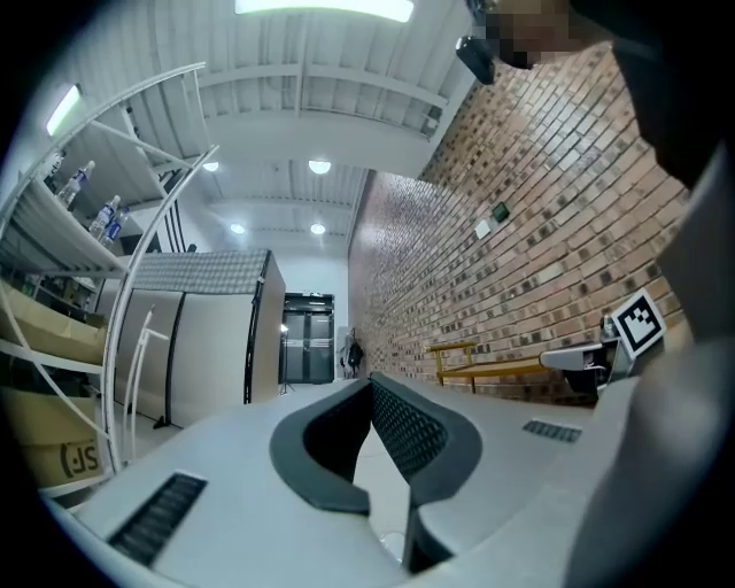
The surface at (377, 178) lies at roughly 3.38 meters from the camera.
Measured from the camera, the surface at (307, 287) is 6.51 meters away.
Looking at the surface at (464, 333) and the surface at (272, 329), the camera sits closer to the surface at (464, 333).
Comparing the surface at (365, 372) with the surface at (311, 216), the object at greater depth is the surface at (311, 216).
